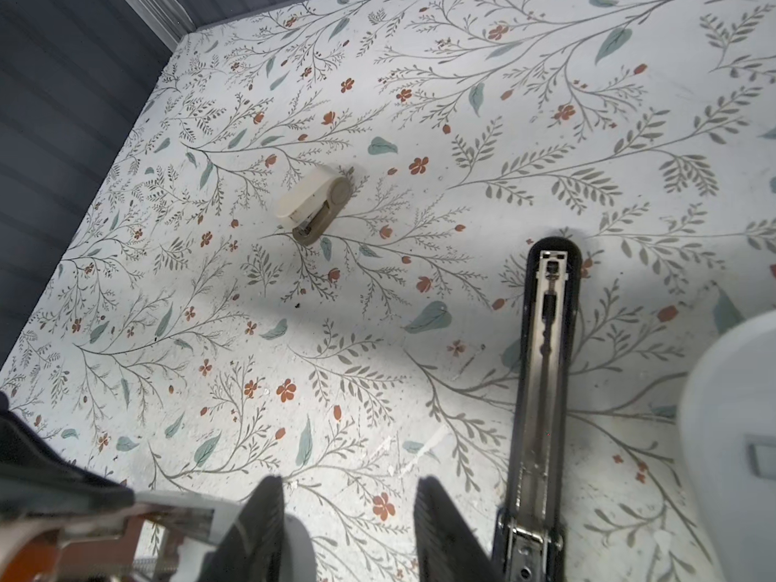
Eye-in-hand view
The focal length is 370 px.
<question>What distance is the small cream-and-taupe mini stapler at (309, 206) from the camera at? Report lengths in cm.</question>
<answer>Depth: 30.5cm.</answer>
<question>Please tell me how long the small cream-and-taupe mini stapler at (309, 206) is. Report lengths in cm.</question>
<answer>6.0cm.</answer>
